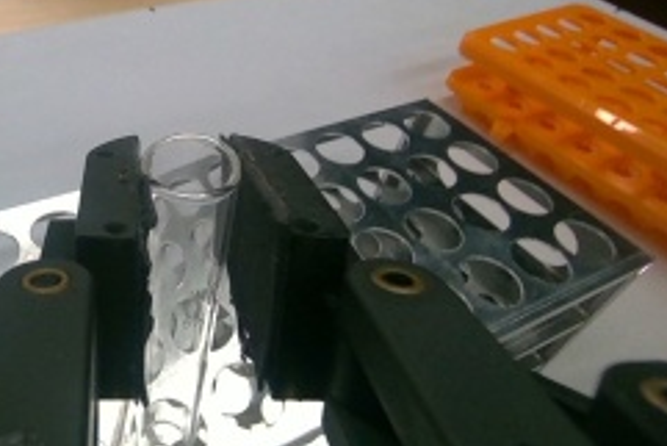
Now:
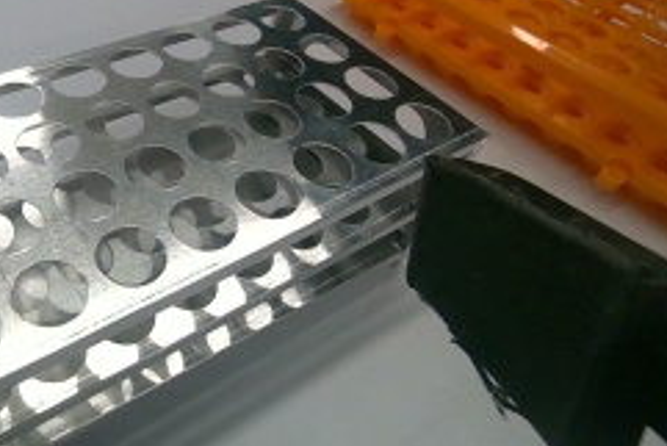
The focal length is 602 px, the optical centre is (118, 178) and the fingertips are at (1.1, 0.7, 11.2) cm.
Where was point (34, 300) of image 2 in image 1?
[232, 402]
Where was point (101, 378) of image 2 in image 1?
out of view
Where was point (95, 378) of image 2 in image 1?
out of view
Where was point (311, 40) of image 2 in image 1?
[457, 148]
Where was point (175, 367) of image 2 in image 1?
out of view
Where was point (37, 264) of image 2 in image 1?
[231, 364]
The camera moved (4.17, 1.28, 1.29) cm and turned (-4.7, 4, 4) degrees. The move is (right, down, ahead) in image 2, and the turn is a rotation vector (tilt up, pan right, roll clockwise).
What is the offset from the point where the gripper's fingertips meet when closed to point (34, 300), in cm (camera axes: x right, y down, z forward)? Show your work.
Match in image 1: (232, 402)
Lens distortion: small
With the camera's turn undone = (232, 402) rotated by (4.7, -4, -4) degrees = (200, 339)
Parallax in x = 200 − 34 = 166 px
Pixels from centre = 200 − 118 = 82 px
Depth = (focal length × move right − pixels from centre × move ahead) ÷ parallax = (602 × 4.17 − 82 × 1.29) ÷ 166 = (2510.34 − 105.78) ÷ 166 = 2404.56 ÷ 166 = 14.5 cm
Right of the camera = (x − centre x) × depth ÷ focal length = (34 − 118) × 14.5 ÷ 602 = -2.0 cm
Down from the camera = (y − centre y) × depth ÷ focal length = (300 − 178) × 14.5 ÷ 602 = 2.9 cm
Offset = (right, down, depth) − fingertips = (-2.0, 2.9, 14.5) − (1.1, 0.7, 11.2) = (-3.1, 2.2, 3.3) cm
Between the fingers? no
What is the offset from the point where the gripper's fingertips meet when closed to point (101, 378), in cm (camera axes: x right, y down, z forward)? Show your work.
Match in image 1: out of view, so can't triangulate
Depth by eye ≈ 16.1 cm
Right of the camera = (x − centre x) × depth ÷ focal length = (101 − 118) × 16.1 ÷ 602 = -0.5 cm
Down from the camera = (y − centre y) × depth ÷ focal length = (378 − 178) × 16.1 ÷ 602 = 5.3 cm
Offset = (right, down, depth) − fingertips = (-0.5, 5.3, 16.1) − (1.1, 0.7, 11.2) = (-1.6, 4.6, 4.9) cm
Between the fingers? no
